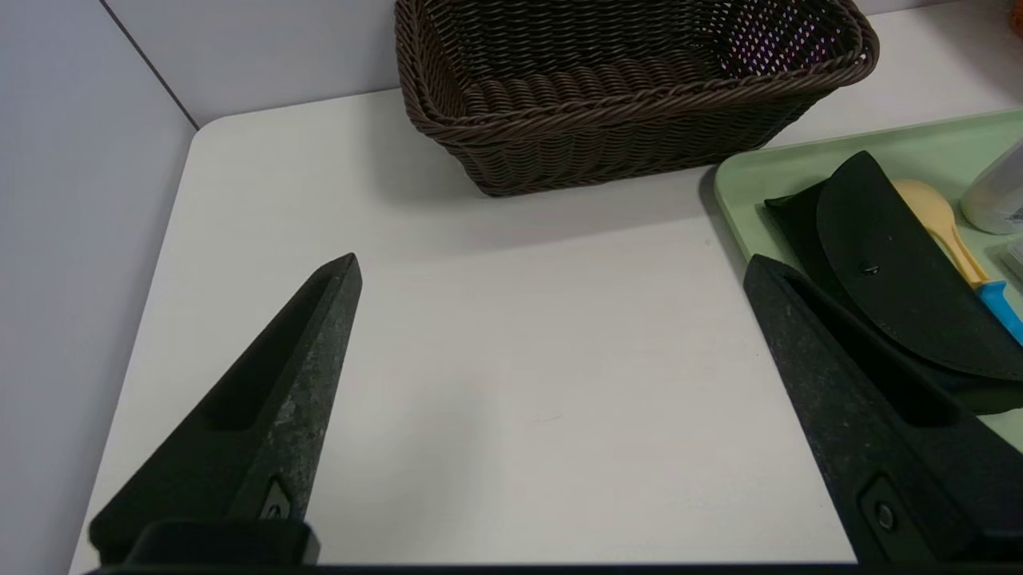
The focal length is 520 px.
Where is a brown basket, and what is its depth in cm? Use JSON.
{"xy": [534, 82], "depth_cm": 45.2}
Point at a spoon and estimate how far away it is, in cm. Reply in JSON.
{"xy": [929, 204], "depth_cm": 33.8}
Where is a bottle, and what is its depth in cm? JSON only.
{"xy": [993, 200], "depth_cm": 32.1}
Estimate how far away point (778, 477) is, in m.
0.28
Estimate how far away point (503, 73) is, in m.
0.46
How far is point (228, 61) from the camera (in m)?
0.44
